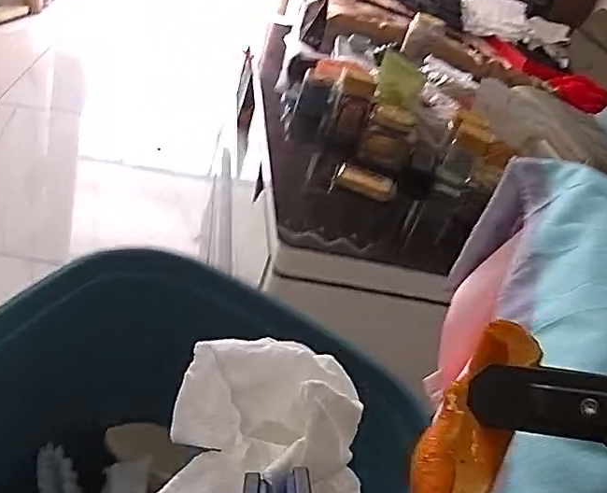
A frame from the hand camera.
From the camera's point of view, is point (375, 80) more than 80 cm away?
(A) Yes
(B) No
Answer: A
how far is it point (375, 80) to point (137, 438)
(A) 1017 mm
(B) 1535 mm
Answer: A
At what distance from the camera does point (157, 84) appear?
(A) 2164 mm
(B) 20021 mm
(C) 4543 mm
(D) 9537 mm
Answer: A
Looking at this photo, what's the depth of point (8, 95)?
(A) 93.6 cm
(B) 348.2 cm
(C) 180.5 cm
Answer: C
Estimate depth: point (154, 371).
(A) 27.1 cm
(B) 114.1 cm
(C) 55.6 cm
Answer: A
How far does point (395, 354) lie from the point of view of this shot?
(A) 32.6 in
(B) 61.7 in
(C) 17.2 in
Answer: A
